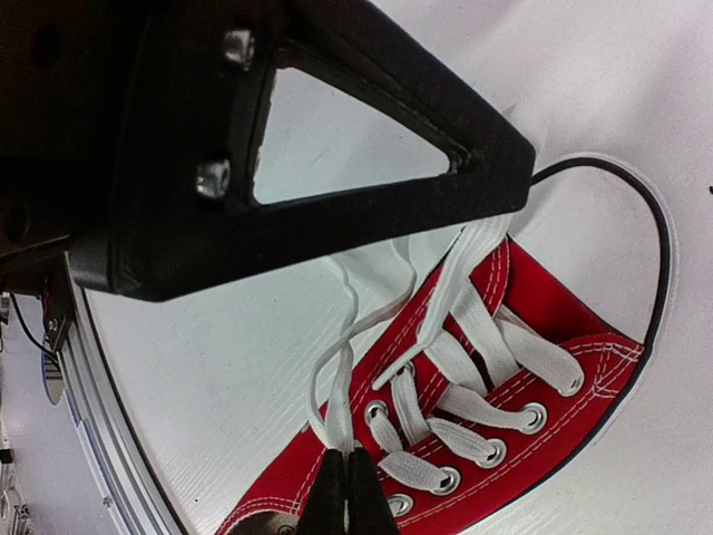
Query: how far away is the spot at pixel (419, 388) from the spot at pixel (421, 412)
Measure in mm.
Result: 8 millimetres
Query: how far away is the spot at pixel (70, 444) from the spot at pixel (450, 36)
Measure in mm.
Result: 497 millimetres
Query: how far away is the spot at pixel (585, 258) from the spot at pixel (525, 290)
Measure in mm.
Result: 22 millimetres
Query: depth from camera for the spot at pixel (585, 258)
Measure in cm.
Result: 10 centimetres
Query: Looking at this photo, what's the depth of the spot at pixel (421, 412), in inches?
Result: 4 inches
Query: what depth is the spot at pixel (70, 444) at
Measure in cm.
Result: 31 centimetres
